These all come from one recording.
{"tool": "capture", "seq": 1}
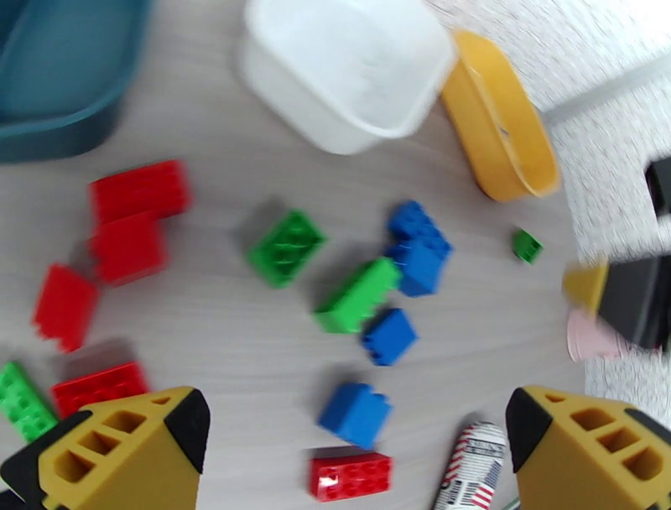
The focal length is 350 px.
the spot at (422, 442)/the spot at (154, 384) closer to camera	the spot at (154, 384)
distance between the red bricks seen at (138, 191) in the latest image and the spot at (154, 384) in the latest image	11.9 cm
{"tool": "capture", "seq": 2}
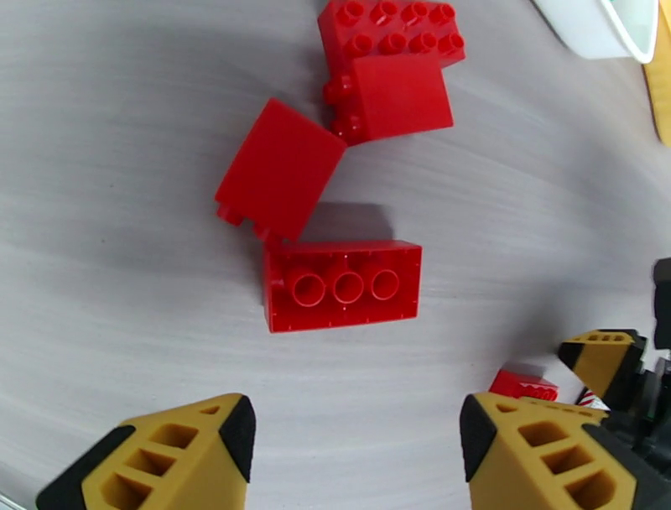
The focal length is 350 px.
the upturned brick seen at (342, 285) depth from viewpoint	13.8 cm
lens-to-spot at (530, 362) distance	22.2 cm
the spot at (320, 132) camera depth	11.5 cm
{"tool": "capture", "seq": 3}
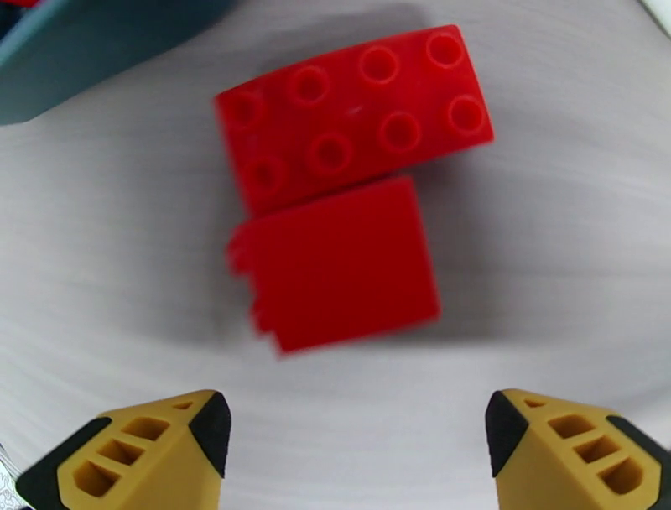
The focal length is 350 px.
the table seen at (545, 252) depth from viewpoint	10.0 cm
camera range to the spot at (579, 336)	10.8 cm
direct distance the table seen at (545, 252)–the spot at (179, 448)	11.7 cm
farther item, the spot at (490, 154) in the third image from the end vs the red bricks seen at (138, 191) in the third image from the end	the spot at (490, 154) in the third image from the end
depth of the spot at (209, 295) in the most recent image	10.4 cm
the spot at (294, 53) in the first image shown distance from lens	30.2 cm
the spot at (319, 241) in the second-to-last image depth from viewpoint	15.2 cm
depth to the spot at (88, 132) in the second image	10.9 cm
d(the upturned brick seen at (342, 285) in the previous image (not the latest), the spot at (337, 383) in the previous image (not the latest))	6.0 cm
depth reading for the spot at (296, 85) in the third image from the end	22.7 cm
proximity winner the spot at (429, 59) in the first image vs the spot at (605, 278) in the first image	the spot at (605, 278) in the first image
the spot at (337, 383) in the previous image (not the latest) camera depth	16.6 cm
